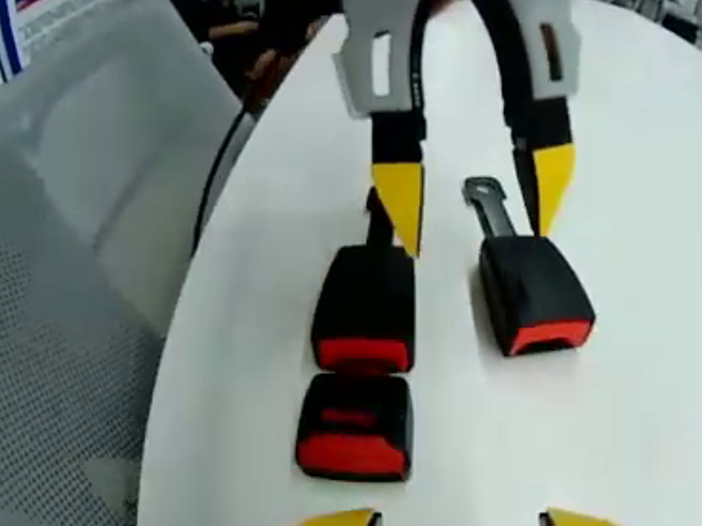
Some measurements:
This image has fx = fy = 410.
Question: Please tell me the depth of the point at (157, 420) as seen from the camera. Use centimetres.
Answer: 19.4 cm.

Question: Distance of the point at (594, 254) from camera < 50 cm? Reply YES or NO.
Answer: YES.

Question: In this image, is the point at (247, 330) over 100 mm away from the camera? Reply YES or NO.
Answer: YES.

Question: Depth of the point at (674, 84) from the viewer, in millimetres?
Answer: 514 mm.

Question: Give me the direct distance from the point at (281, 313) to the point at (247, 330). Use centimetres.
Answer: 2.2 cm.

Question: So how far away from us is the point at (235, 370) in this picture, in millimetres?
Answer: 209 mm.

